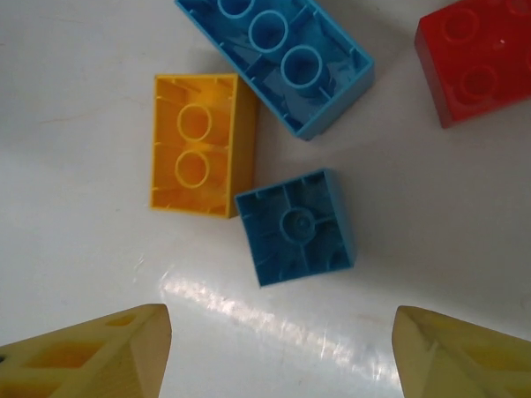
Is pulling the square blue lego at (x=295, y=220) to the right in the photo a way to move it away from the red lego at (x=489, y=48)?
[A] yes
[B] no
B
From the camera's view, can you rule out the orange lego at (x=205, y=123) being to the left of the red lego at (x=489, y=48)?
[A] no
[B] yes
A
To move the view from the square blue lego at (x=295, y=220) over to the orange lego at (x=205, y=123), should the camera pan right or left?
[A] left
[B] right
A
